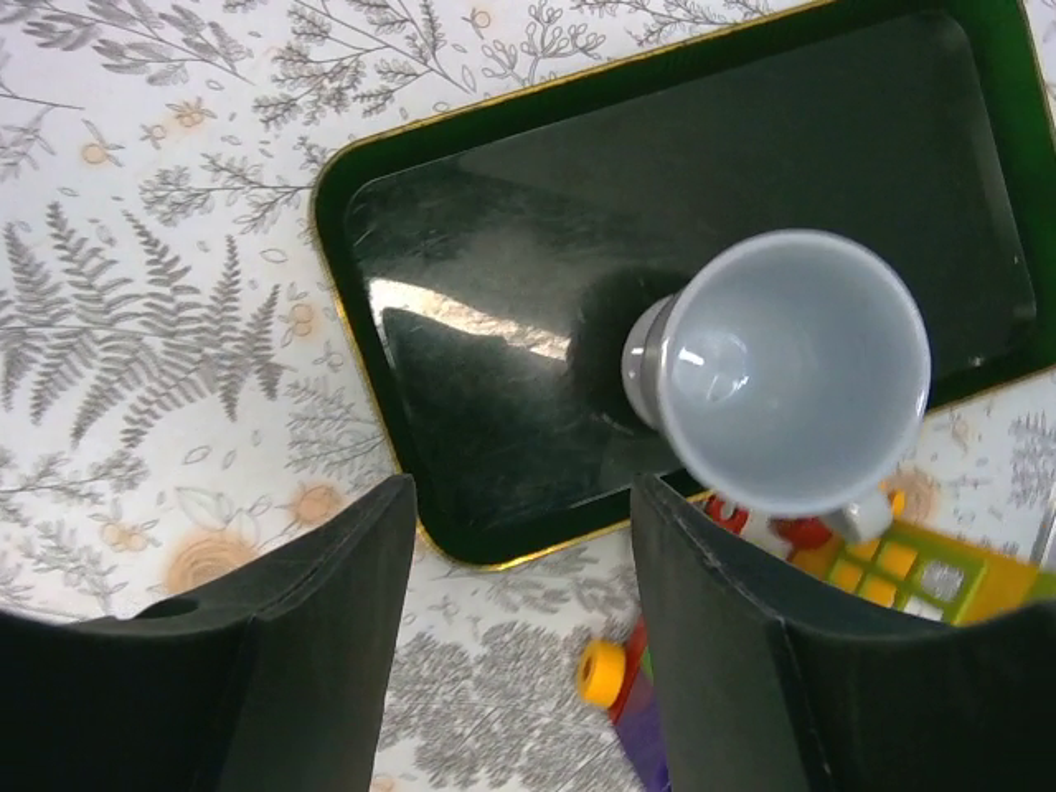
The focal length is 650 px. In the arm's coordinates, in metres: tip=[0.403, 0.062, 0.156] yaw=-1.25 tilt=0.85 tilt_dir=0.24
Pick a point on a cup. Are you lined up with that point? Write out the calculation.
Cup: pixel (779, 372)
Where the gripper would land if it went straight down: (498, 437)
Error right in the image ≈ 0.096 m
Error up in the image ≈ 0.027 m
Image right, in the arm's axes = (cos(yaw), sin(yaw)) = (cos(-1.25), sin(-1.25)) = (0.315, -0.949)
Image up, in the arm's axes = (-sin(yaw), cos(yaw)) = (0.949, 0.315)
Move = error right * image right + error up * image up = 0.096 * (0.315, -0.949) + 0.027 * (0.949, 0.315) = (0.056, -0.083) m
New position = tip + move = (0.403, 0.062) + (0.056, -0.083) = (0.459, -0.021) m
Distance to move = sqrt(0.056^2 + (-0.083)^2) = 0.100 m
Lined up (within 0.02 m)? 0.100 >= 0.02, so no
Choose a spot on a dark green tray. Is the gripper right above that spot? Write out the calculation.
Dark green tray: pixel (497, 507)
Where the gripper would land if it went straight down: (498, 437)
Error right in the image ≈ -0.001 m
Error up in the image ≈ -0.031 m
Image right, in the arm's axes = (cos(yaw), sin(yaw)) = (cos(-1.25), sin(-1.25)) = (0.315, -0.949)
Image up, in the arm's axes = (-sin(yaw), cos(yaw)) = (0.949, 0.315)
Move = error right * image right + error up * image up = -0.001 * (0.315, -0.949) + (-0.031) * (0.949, 0.315) = (-0.030, -0.009) m
New position = tip + move = (0.403, 0.062) + (-0.030, -0.009) = (0.373, 0.053) m
Distance to move = sqrt((-0.030)^2 + (-0.009)^2) = 0.031 m
Lined up (within 0.02 m)? 0.031 >= 0.02, so no
